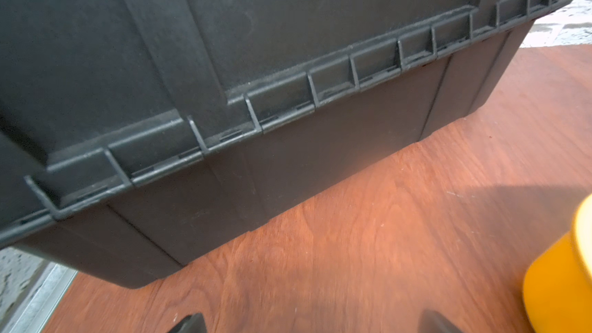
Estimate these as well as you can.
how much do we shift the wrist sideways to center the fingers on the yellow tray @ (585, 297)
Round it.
right: 12 cm
